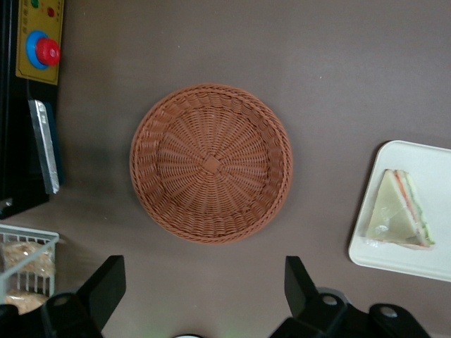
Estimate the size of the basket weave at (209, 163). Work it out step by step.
Real span ≈ 28.8 cm
Opposite edges: (130, 163), (292, 163)
Span in pixels = 292 − 130 = 162 px
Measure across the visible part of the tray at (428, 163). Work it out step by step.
Real span ≈ 26.7 cm
Opposite edges: (398, 271), (421, 144)
Span in pixels = √((421 − 398)² + (271 − 144)²) = 129 px
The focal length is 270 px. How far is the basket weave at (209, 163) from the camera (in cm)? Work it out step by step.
Depth = focal length × real span / span in pixels = 270 × 28.8 / 162 = 48.0 cm
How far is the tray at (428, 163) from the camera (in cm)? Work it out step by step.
Depth = focal length × real span / span in pixels = 270 × 26.7 / 129 = 55.9 cm
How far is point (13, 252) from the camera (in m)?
0.569
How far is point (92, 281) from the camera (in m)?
0.120
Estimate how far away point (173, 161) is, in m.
0.532
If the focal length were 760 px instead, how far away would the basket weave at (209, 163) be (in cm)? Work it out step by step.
Depth = focal length × real span / span in pixels = 760 × 28.8 / 162 = 135.1 cm
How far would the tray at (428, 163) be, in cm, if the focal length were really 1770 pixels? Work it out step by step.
Depth = focal length × real span / span in pixels = 1770 × 26.7 / 129 = 366.3 cm
